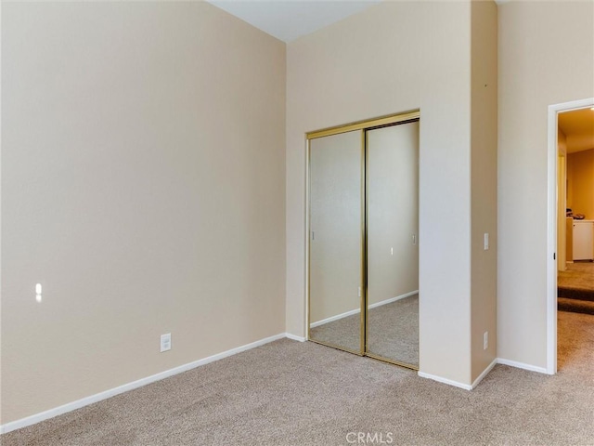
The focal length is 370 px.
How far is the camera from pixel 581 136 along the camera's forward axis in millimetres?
6375

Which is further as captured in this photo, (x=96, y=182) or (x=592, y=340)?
(x=592, y=340)

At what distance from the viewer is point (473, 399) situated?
2.35 m

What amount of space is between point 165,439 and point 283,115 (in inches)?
113

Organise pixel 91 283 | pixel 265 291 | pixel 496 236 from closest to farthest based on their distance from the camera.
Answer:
pixel 91 283
pixel 496 236
pixel 265 291

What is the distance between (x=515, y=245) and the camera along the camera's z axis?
2.88 meters

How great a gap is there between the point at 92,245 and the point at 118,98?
0.99 m

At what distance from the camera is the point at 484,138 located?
2.69 meters

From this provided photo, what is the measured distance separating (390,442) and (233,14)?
11.0 ft

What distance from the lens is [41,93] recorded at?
2.13 metres

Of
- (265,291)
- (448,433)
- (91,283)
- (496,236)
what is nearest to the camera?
(448,433)

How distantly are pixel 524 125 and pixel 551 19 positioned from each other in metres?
0.78

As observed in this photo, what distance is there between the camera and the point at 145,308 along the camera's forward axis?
259 cm

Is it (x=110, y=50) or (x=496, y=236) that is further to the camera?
(x=496, y=236)

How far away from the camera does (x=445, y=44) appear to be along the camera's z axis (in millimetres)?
2602

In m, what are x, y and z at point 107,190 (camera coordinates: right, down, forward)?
(-1.24, -0.21, 2.39)

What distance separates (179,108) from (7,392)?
209 cm

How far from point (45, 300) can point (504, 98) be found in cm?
355

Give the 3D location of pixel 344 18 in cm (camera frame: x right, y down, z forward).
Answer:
(42, -180, 321)

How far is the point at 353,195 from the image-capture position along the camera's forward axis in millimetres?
3266

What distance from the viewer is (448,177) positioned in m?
2.56

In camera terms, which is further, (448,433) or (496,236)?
(496,236)

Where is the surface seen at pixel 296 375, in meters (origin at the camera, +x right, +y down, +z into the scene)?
(0.00, 1.14, 2.72)
